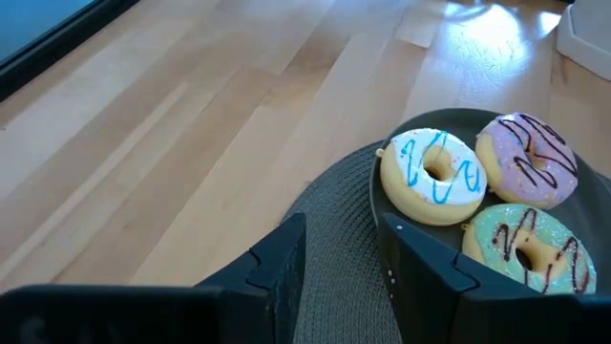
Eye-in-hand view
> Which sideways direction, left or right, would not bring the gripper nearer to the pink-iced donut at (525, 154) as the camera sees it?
left
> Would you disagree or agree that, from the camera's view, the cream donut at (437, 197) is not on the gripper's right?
disagree
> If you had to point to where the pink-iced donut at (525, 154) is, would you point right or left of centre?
right
